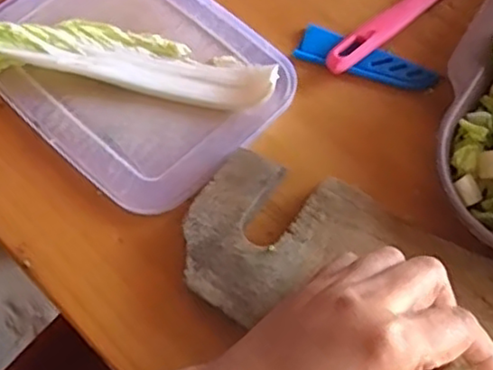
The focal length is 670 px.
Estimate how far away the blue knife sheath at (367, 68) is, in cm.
41.7
